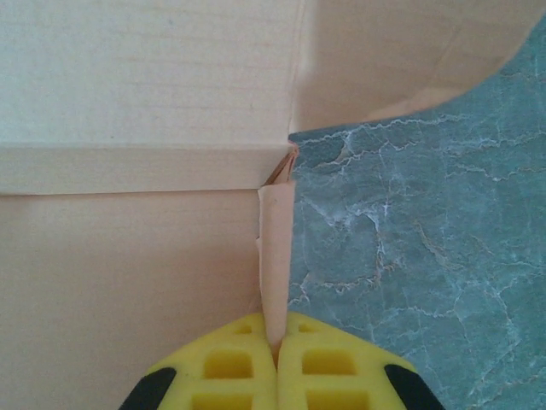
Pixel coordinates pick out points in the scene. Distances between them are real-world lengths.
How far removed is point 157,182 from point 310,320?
6.0cm

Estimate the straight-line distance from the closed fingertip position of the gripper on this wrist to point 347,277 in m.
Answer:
0.04

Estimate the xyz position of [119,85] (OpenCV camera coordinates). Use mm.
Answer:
(-36, -27, 76)

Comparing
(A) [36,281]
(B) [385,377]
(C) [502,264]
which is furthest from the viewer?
(C) [502,264]

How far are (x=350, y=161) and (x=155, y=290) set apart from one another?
84 mm

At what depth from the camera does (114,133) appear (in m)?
0.08

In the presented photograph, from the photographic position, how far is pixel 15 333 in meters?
0.10

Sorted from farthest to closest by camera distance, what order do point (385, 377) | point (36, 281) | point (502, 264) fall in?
point (502, 264) > point (36, 281) > point (385, 377)

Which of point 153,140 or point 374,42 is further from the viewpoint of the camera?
point 374,42

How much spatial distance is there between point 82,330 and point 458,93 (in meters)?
0.17

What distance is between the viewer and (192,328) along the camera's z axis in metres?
0.11

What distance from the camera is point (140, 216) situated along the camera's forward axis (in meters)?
0.11

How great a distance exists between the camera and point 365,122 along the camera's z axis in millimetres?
133

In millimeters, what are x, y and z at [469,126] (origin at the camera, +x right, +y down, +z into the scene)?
(87, -34, 148)

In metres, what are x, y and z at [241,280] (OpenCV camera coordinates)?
(-0.012, 0.027, 0.114)

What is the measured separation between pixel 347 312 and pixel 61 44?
0.389 feet

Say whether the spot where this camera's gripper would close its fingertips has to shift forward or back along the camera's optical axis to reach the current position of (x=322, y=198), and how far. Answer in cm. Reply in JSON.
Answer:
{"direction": "forward", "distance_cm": 3.2}

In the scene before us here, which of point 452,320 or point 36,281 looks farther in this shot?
point 452,320

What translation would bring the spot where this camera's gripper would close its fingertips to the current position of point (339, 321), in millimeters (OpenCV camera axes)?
(23, 9, 31)

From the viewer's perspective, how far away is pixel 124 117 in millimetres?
76

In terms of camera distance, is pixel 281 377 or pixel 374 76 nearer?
pixel 281 377

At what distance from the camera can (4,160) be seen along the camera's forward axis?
0.251 feet

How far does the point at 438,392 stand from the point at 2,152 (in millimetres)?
165

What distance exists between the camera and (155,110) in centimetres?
7.8

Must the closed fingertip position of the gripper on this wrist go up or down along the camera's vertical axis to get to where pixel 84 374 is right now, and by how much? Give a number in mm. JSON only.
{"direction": "down", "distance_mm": 17}

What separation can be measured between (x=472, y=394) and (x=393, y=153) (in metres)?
0.11

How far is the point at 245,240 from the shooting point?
0.12 meters
